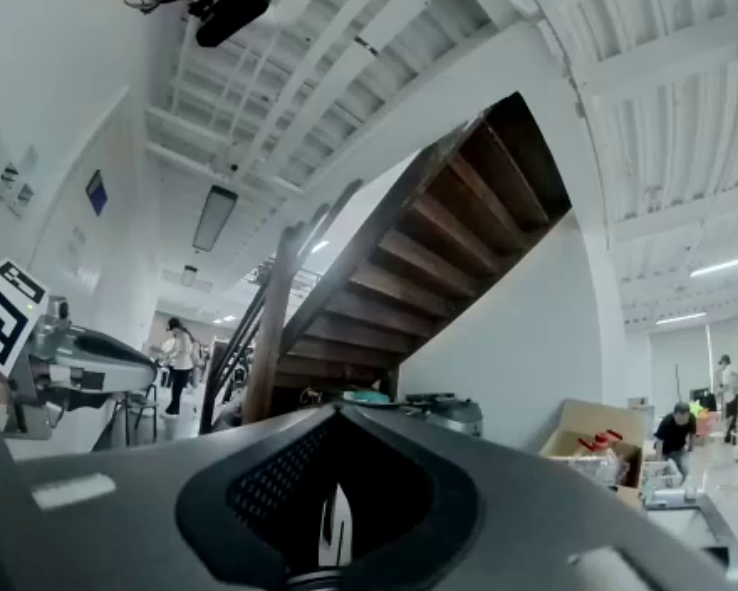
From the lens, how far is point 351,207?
1.56 m

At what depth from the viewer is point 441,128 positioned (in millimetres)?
1048

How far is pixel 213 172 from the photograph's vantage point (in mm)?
1335

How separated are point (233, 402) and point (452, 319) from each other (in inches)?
79.79

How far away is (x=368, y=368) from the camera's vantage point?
97.34 inches

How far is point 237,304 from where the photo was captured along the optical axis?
14.184 feet

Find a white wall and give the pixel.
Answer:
(121,64)

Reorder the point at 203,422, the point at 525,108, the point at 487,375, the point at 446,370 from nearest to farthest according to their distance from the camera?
the point at 525,108, the point at 487,375, the point at 446,370, the point at 203,422

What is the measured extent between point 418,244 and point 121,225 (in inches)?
78.19

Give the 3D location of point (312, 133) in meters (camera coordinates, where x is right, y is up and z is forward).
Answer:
(-0.330, 0.992, 1.360)

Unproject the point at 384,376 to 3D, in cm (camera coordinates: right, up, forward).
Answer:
(17.2, -84.7, 259.4)

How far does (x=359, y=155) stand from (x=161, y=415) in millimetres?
4437

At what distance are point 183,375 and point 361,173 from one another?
13.138 ft

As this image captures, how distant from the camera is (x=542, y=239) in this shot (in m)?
1.77

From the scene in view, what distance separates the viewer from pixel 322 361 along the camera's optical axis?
2213mm

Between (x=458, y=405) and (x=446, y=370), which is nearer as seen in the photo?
(x=458, y=405)

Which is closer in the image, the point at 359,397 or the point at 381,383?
the point at 359,397

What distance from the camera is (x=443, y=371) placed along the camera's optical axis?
216.0 centimetres
